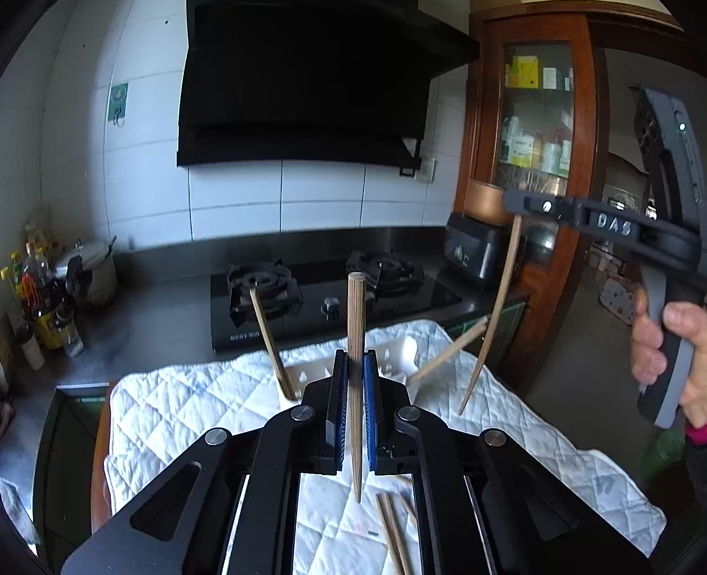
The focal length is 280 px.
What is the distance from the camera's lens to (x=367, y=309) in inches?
30.50

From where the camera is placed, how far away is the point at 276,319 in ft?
2.254

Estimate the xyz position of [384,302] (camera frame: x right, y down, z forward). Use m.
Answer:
(0.092, 0.043, 0.819)

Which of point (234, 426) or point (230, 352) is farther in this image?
point (230, 352)

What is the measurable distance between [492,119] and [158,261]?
1.497 meters

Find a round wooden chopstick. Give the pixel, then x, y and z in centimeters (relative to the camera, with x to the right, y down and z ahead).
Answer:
(355, 357), at (0.1, 3.1, 11.9)

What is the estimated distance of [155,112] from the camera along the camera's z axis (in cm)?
59.2

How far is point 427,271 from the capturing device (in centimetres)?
106.0

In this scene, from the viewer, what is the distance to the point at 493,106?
969mm

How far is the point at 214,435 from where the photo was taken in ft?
0.205

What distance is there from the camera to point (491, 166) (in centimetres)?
108.8

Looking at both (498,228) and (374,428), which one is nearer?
(374,428)

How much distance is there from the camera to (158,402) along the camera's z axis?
0.369m

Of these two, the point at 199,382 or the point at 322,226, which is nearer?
the point at 199,382

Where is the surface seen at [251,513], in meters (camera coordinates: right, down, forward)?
(-0.021, 0.046, 0.040)

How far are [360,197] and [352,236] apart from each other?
162 millimetres

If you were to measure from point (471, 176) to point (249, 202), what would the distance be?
39.21 inches

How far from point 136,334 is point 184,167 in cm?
54.6
